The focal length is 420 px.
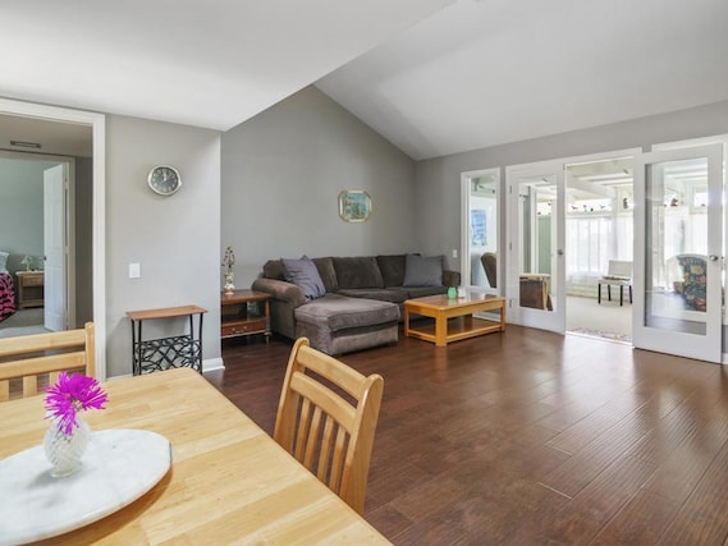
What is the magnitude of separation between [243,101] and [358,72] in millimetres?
2708

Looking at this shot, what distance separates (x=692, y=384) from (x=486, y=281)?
3.16 meters

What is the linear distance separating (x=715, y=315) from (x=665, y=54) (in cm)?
248

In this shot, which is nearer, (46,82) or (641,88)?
(46,82)

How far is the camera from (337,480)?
41.7 inches

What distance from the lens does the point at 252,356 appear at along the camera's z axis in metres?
4.41

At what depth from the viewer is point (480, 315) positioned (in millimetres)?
6243

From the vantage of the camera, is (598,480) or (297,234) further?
(297,234)

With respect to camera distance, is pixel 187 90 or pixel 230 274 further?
pixel 230 274

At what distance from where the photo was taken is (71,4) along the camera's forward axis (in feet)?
6.46

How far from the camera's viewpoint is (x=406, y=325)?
5.18 m

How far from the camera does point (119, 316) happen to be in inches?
140

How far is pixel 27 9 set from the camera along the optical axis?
2017 millimetres

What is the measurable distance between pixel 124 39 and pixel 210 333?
8.23 ft

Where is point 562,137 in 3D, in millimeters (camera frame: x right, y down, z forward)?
(2494, -1704, 5234)

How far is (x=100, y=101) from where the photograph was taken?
10.4 ft

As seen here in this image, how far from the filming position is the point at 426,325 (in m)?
5.72

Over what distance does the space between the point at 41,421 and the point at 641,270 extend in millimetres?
5100

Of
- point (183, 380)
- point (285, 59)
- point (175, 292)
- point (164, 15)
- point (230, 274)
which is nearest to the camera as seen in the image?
point (183, 380)

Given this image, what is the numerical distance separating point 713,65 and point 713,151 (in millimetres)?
760

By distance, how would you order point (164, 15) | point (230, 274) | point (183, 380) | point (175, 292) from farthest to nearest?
point (230, 274) > point (175, 292) > point (164, 15) > point (183, 380)

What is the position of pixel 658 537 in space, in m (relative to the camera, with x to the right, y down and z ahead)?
(1.19, 1.07, 1.66)

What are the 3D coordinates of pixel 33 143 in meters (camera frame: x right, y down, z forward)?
(-3.52, -1.38, 4.66)
